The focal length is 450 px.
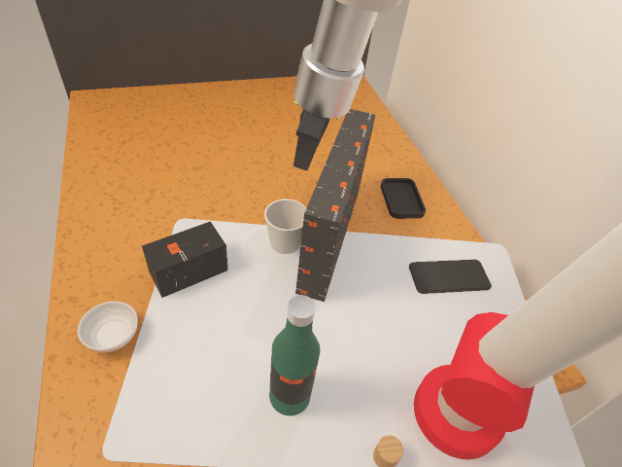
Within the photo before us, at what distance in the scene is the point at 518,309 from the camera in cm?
47.6

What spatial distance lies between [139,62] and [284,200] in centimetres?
62.6

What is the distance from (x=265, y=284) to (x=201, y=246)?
0.130m

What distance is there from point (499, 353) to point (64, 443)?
0.555m

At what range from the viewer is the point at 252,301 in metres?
0.760

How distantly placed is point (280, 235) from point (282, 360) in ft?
0.970

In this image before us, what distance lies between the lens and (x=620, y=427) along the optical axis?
1495 millimetres

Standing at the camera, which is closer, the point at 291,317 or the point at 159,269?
the point at 291,317

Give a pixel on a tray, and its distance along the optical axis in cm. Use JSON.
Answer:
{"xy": [402, 198], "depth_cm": 97.1}

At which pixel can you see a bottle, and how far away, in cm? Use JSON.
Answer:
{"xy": [294, 359], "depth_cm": 52.5}

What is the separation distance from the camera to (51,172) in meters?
2.085

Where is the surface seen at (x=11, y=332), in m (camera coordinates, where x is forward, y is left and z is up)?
(1.531, 1.023, -0.337)

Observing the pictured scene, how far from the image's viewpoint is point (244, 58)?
3.990 ft

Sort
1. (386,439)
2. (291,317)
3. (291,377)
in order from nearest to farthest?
(291,317)
(291,377)
(386,439)

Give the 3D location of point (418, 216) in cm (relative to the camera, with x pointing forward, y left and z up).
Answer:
(93.4, -22.4, 3.5)

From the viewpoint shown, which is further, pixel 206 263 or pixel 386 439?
pixel 206 263

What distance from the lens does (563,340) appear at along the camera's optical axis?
0.421 meters

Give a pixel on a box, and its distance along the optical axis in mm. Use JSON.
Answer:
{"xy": [332, 205], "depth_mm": 651}

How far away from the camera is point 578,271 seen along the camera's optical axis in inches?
15.58

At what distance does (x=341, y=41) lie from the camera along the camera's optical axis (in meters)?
0.367
